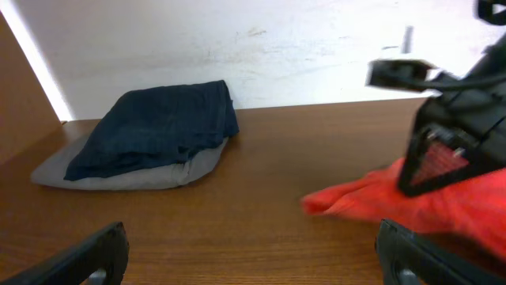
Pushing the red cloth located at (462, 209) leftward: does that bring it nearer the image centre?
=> Yes
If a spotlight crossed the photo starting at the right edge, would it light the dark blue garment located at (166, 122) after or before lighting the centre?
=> After
